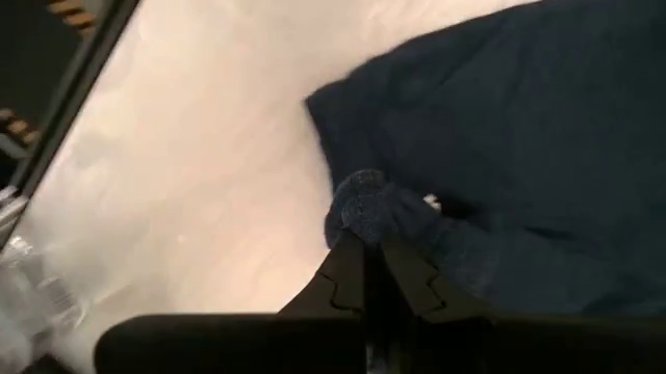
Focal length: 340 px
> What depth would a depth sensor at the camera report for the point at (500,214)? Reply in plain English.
Depth: 184 mm.
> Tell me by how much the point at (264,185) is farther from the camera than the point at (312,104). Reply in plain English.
34 mm farther.
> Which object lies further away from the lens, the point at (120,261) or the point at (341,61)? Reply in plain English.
The point at (120,261), it's more distant.
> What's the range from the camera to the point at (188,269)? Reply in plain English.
About 251 mm.
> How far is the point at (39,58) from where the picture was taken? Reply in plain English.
237 mm from the camera.
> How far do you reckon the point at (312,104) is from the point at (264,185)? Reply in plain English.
Roughly 69 mm.
